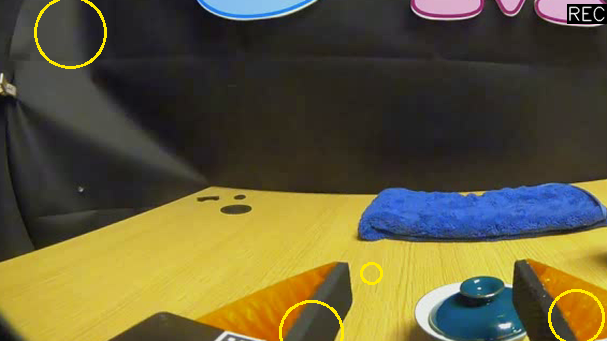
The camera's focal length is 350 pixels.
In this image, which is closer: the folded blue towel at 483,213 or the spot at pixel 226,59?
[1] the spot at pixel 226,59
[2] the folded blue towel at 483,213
[2] the folded blue towel at 483,213
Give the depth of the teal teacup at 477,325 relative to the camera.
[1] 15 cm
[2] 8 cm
[1] 15 cm
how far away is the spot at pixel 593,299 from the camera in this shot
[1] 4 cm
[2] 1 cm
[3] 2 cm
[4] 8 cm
[4] 8 cm
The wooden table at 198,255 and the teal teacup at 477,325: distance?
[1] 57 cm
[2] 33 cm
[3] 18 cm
[2] 33 cm
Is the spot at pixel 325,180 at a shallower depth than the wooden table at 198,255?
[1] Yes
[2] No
[2] No
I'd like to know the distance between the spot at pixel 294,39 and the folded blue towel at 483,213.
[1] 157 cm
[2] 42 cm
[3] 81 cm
[2] 42 cm
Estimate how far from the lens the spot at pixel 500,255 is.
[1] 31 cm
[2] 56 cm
[1] 31 cm
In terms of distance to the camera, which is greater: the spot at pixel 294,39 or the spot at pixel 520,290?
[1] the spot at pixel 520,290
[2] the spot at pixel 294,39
[2] the spot at pixel 294,39
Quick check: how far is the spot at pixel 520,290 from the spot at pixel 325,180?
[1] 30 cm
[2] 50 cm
[2] 50 cm
